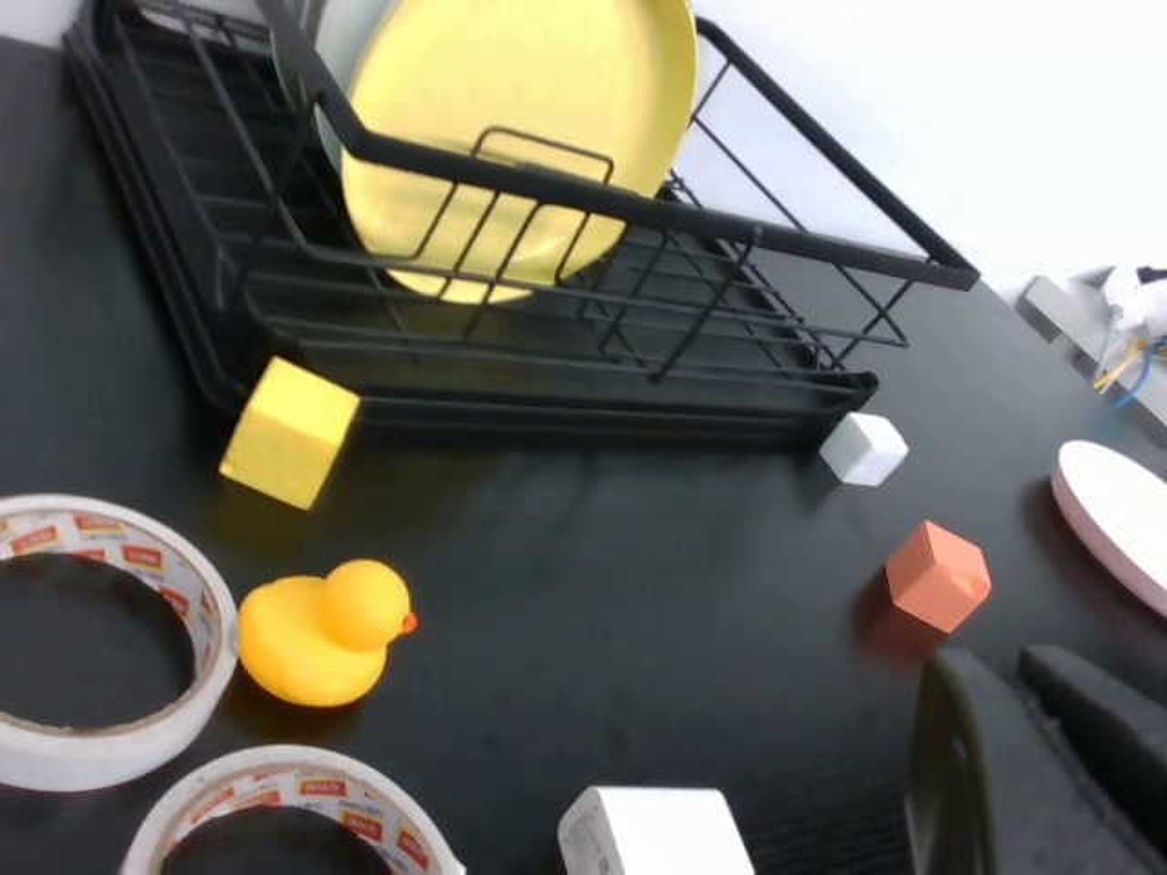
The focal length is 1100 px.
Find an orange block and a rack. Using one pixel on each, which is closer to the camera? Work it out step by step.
Orange block: pixel (938, 575), depth: about 57.2 cm
Rack: pixel (216, 186), depth: about 51.5 cm
Comparison: 51.5 < 57.2
Closer to the camera: rack
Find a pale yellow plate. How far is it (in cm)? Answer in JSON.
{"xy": [589, 73], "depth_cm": 54.0}
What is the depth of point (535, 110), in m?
0.538
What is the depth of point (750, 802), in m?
0.423
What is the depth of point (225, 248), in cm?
47.2
